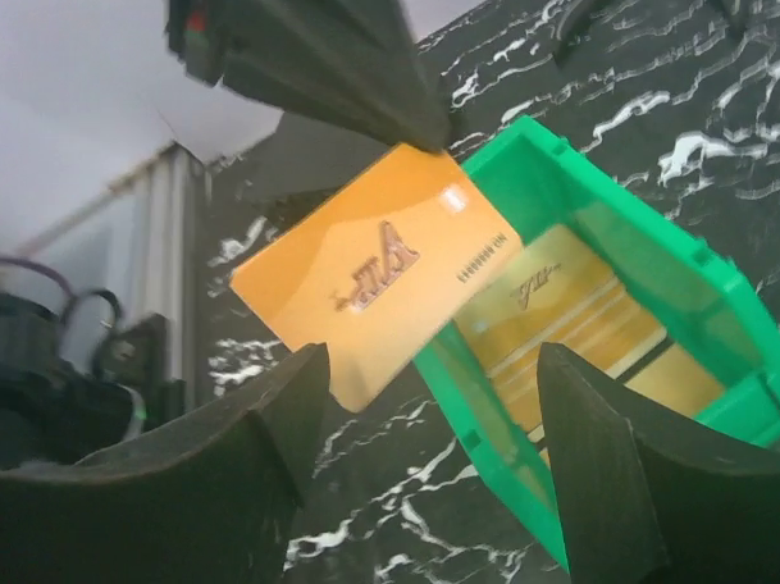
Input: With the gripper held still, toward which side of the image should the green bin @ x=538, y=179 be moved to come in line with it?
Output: Left.
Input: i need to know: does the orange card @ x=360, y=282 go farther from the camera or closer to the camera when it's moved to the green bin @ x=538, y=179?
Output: Farther.
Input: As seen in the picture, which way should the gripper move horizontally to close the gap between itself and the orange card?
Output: Left.
